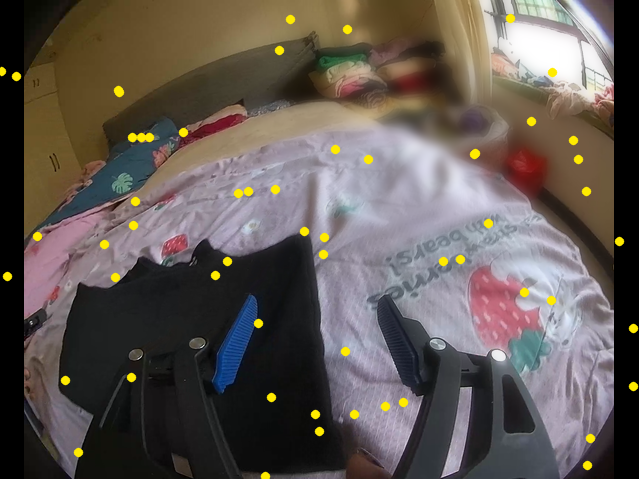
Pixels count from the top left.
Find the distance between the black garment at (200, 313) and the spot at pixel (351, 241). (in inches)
7.1

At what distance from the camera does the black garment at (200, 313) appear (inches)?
7.9

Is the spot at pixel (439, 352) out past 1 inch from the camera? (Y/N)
Y.

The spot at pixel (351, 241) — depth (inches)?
9.8

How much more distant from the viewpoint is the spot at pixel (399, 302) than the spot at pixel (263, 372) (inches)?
1.6

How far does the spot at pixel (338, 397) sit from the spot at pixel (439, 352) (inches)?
3.9

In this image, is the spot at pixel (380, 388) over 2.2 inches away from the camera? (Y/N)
Y.

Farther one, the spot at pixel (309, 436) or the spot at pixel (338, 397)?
spot at pixel (338, 397)

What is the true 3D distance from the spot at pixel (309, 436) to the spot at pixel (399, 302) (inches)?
5.2

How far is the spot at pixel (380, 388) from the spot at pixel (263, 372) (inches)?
3.3

